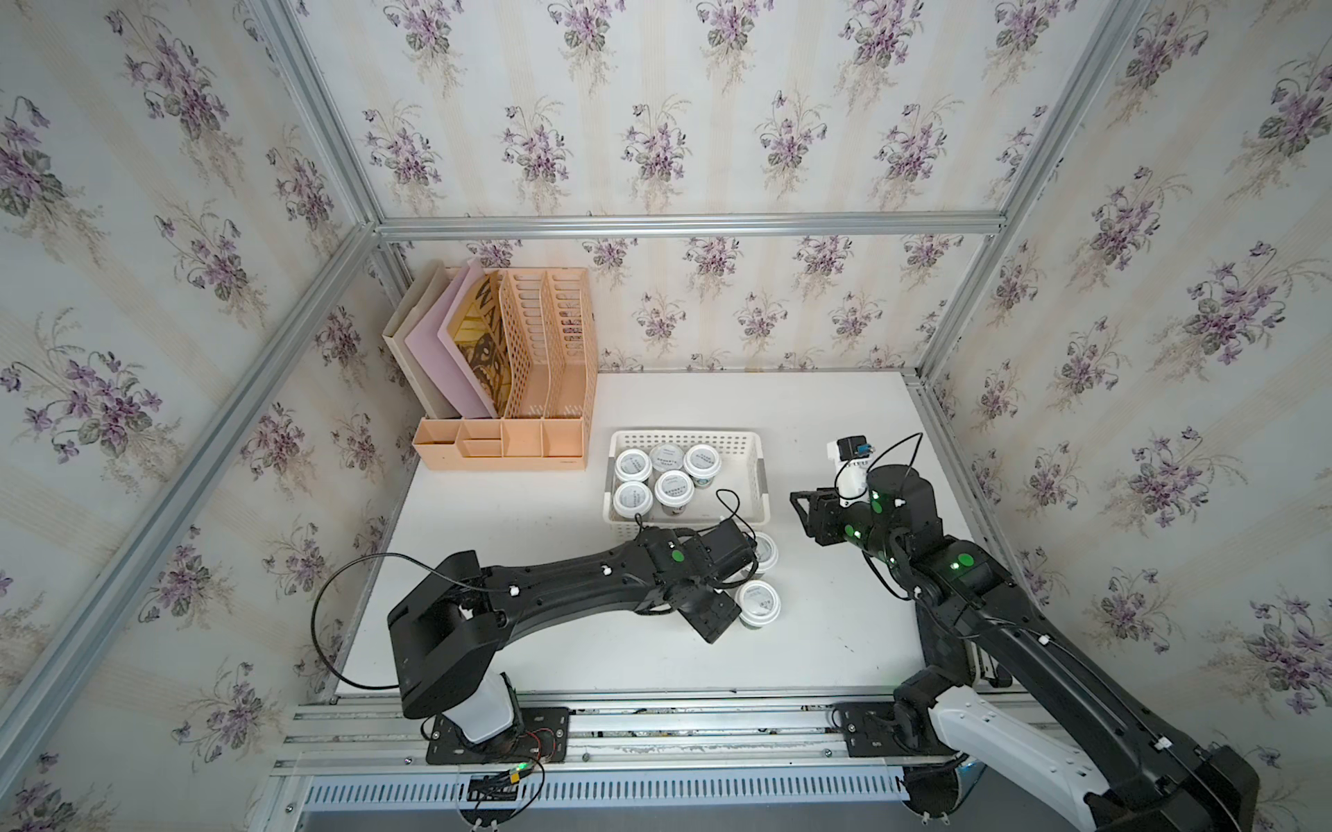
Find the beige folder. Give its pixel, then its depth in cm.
(431, 283), 95.5 cm
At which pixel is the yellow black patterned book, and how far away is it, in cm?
(477, 332), 99.5 cm
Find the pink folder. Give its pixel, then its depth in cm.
(429, 338), 88.5 cm
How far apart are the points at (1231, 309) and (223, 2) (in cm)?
135.7
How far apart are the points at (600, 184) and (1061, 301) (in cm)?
84.9
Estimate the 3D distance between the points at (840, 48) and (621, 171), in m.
0.396
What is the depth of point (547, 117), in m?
0.851
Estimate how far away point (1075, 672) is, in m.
0.452
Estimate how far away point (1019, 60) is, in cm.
79.4
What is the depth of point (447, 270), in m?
1.037
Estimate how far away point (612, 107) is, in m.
0.847
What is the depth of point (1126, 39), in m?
0.740
